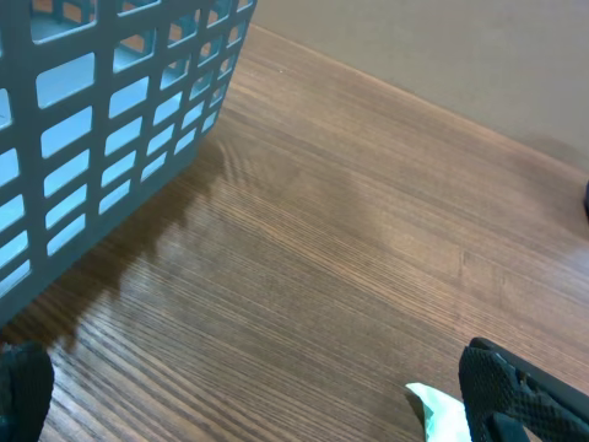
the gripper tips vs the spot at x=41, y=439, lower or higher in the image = higher
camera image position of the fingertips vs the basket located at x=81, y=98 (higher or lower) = lower
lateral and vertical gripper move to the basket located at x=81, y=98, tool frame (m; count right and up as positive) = -0.065, 0.048
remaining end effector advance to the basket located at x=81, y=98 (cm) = 8.2
